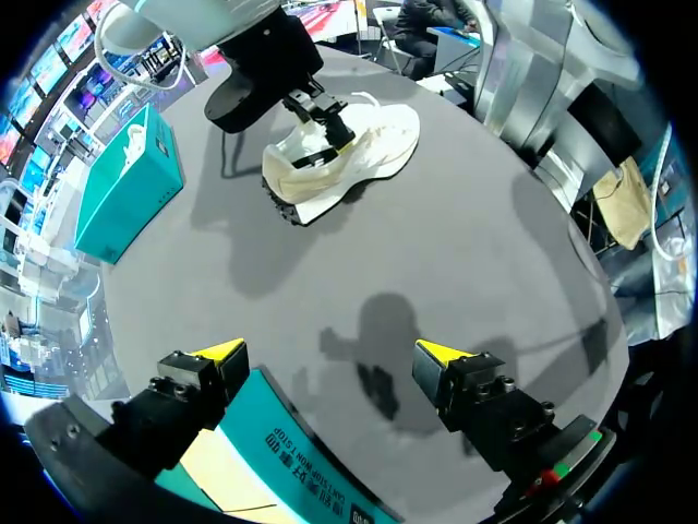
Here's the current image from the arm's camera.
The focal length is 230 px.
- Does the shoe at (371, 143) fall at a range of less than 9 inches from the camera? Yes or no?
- no
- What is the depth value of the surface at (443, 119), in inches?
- about 15.0 inches
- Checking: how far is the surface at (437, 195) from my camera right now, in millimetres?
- about 330 millimetres
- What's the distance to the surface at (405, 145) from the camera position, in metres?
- about 0.318 metres
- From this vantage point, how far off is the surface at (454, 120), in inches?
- about 14.9 inches
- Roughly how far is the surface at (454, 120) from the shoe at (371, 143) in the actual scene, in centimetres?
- about 25.1 centimetres
